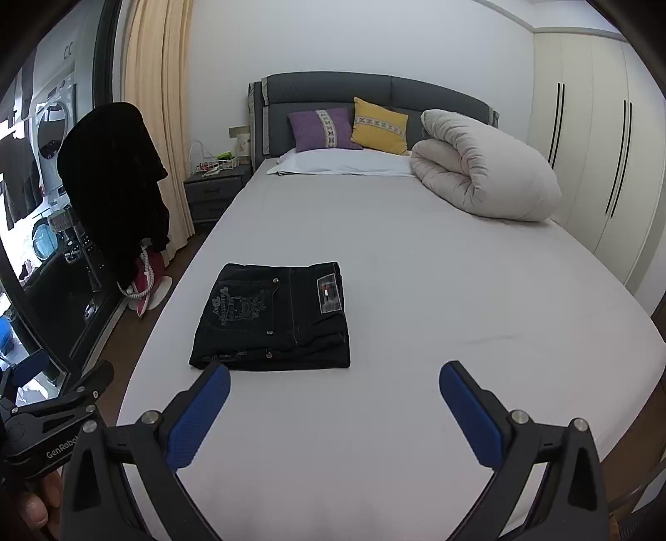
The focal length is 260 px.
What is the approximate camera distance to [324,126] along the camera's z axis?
147.2cm

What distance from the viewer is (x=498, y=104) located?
1596 mm

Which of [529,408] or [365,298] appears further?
[365,298]

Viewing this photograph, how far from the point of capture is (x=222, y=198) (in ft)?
5.66

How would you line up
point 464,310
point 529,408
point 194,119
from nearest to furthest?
point 529,408 → point 464,310 → point 194,119

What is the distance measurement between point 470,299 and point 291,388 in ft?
1.42

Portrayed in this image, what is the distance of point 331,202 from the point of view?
3.213ft

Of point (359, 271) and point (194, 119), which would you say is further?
point (194, 119)

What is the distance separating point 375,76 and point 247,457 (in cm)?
221.8

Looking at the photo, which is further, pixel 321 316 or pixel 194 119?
pixel 194 119

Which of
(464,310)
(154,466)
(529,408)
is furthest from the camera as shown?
(464,310)

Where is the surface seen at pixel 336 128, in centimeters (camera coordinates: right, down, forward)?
(3.6, -105.1, 149.0)

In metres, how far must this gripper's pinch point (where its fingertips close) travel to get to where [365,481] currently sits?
0.24

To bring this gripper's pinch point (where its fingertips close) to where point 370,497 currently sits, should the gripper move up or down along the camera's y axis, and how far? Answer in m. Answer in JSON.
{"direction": "down", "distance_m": 0.221}

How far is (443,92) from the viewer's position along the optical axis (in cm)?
153.6

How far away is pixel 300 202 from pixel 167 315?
68.4cm

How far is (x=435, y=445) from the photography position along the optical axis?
0.29m

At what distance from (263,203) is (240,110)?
1409 millimetres

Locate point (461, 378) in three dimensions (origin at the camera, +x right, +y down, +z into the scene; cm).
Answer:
(5.5, 3.9, 9.4)

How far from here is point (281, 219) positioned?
0.84m

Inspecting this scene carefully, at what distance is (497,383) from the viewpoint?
1.167 ft

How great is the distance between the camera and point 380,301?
0.53 meters

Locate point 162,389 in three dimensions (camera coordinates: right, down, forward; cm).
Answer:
(-27.6, 16.9, 33.7)

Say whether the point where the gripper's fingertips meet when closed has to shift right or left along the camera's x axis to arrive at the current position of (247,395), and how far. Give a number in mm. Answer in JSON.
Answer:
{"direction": "left", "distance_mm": 125}

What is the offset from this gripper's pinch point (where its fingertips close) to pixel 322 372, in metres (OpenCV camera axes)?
(-0.013, 0.098, 0.263)

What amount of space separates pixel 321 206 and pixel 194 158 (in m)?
1.69

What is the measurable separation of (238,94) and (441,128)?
5.323 feet
